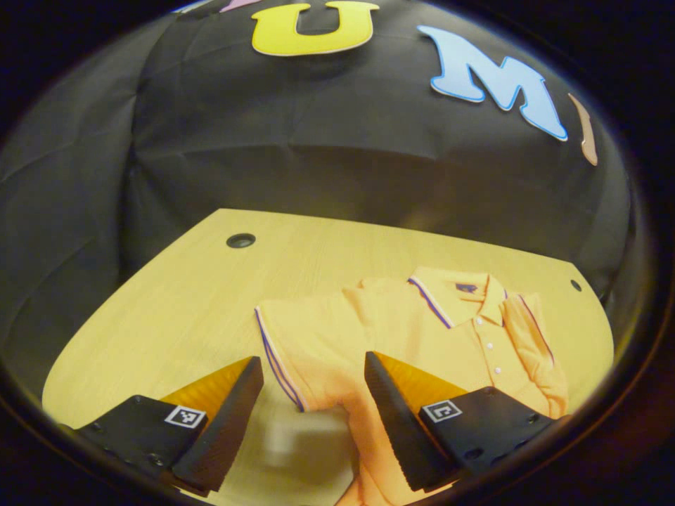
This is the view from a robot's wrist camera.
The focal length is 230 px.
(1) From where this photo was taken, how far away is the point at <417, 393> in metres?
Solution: The point at <417, 393> sits about 0.087 meters away.
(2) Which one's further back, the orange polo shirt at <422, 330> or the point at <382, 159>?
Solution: Farther: the point at <382, 159>
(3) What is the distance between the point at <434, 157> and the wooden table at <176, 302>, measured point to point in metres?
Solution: It comes to 0.557 meters.
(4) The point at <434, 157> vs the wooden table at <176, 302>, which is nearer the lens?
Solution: That would be the wooden table at <176, 302>.
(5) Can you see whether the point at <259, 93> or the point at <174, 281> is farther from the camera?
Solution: The point at <259, 93> sits farther back.
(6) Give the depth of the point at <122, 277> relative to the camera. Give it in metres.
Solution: Estimated at 0.546 meters.
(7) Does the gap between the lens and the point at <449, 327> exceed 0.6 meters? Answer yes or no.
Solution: no
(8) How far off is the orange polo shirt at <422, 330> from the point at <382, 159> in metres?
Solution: Approximately 0.377 meters.
